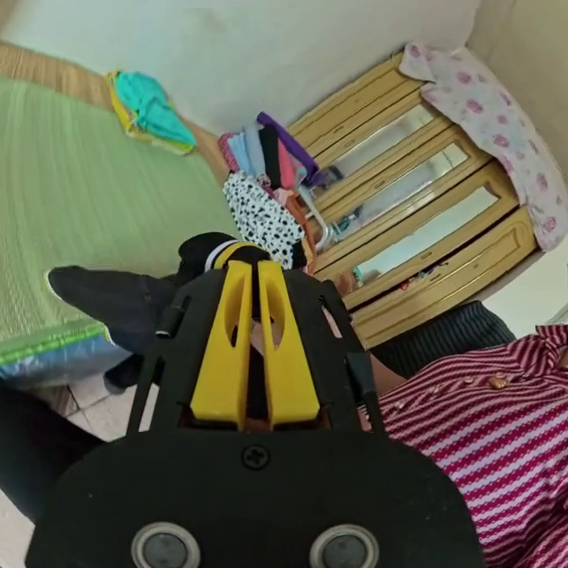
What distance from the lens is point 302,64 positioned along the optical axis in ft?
4.53

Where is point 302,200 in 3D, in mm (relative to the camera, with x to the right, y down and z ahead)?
(155, -666, 1918)

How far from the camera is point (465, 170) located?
1667 millimetres

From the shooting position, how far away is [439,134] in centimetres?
167.6

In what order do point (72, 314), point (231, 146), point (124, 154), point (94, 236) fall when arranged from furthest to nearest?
point (231, 146)
point (124, 154)
point (94, 236)
point (72, 314)

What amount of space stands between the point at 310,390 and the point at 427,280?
2.11m

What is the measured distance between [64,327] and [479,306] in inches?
64.84

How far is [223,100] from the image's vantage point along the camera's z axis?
4.420 feet

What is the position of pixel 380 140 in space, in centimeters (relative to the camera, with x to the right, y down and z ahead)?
(87.4, -123.8, 188.2)

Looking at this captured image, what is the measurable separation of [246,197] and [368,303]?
1.31 m

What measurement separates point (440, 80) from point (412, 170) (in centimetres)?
93.0

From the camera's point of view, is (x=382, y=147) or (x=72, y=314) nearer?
(x=72, y=314)

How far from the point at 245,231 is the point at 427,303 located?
5.270ft

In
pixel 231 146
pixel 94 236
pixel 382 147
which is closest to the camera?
pixel 94 236

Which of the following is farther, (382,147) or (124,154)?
(382,147)

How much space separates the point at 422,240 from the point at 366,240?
0.49 m

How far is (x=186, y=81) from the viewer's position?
3.429ft

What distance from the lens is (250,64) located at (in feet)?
3.81

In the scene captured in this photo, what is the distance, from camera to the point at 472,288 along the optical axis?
1745 millimetres

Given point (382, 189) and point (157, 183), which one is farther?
point (382, 189)

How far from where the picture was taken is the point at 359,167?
1.97m

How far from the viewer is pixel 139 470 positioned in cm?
4.2

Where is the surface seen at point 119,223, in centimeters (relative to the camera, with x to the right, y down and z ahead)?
(-45.1, -16.5, 57.7)
